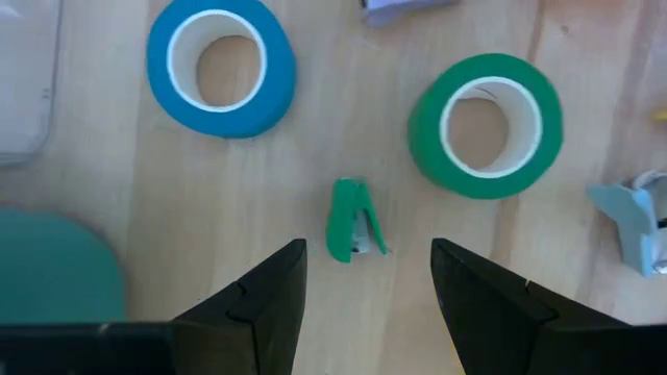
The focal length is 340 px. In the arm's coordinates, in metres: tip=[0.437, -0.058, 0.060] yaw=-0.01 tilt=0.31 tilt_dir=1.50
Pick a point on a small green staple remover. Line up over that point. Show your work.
Small green staple remover: pixel (352, 221)
Going straight down, the gripper lands at: (356, 228)
Offset right in the picture ≈ -0.002 m
Offset up in the picture ≈ 0.004 m
Picture right, in the arm's axes = (cos(yaw), sin(yaw)) = (cos(-0.01), sin(-0.01)) = (1.000, -0.010)
Picture up, in the arm's axes = (-sin(yaw), cos(yaw)) = (0.010, 1.000)
Move = offset right × picture right + offset up × picture up = -0.002 × (1.000, -0.010) + 0.004 × (0.010, 1.000) = (-0.002, 0.004) m
Target = tip + move = (0.437, -0.058) + (-0.002, 0.004) = (0.435, -0.054) m
Length of the move = √((-0.002)² + 0.004²) = 0.004 m
Lined up already (within 0.02 m)? 0.004 < 0.02, so yes
